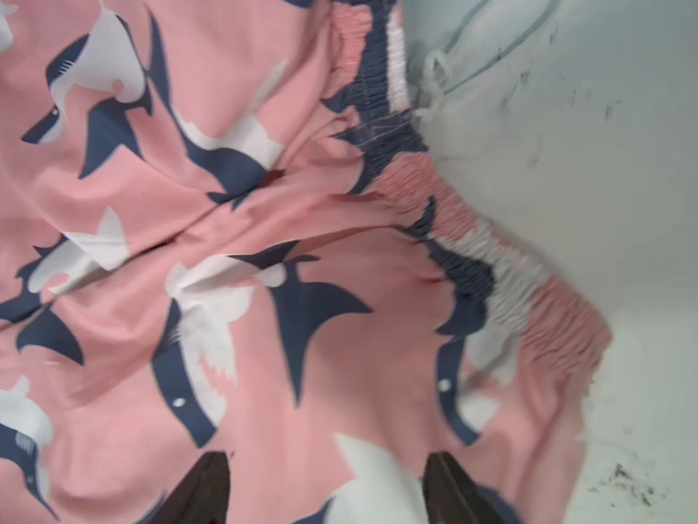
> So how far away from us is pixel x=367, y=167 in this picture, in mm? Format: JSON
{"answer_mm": 178}
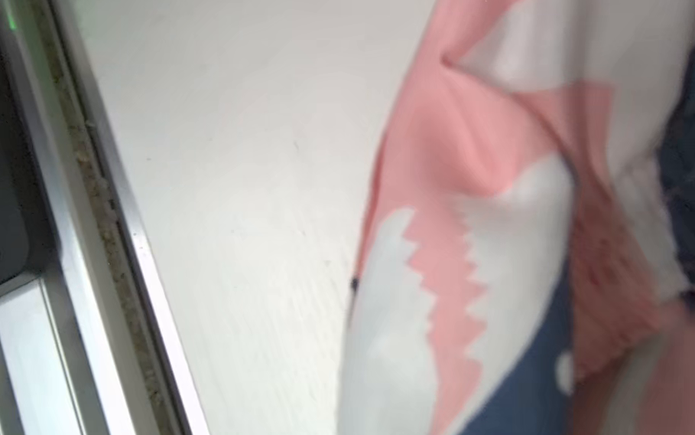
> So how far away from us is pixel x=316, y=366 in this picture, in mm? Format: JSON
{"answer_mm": 162}
